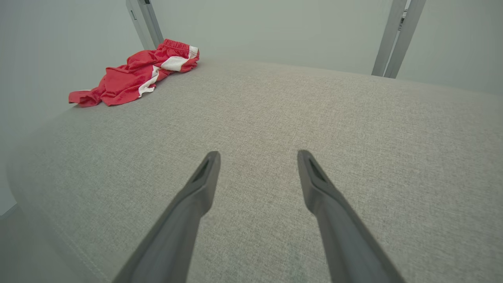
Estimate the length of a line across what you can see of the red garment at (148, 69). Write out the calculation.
Physical size ≈ 26.9 cm
Edge pixels: (80, 104), (194, 47)
Size in the image = sqrt((194 - 80)^2 + (104 - 47)^2) = 127 px
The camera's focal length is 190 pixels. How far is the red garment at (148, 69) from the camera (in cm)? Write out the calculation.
Depth = focal length * physical size / size in the image = 190 * 26.9 / 127 = 40.2 cm
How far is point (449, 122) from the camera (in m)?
0.241
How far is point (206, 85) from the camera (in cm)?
38.2
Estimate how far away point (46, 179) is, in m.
0.267
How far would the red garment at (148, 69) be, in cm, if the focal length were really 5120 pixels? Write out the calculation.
Depth = focal length * physical size / size in the image = 5120 * 26.9 / 127 = 1084.5 cm
